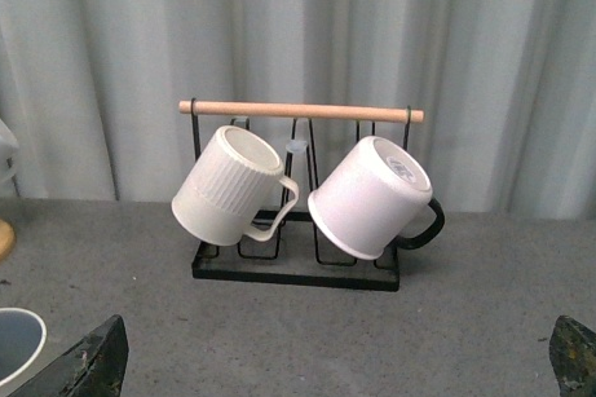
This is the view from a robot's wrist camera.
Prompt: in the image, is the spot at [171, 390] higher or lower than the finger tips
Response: lower

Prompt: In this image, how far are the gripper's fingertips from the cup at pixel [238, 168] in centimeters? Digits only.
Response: 38.6

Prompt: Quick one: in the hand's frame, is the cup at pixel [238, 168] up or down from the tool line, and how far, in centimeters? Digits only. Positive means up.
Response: -13.4

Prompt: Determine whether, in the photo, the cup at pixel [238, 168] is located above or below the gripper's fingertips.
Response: above

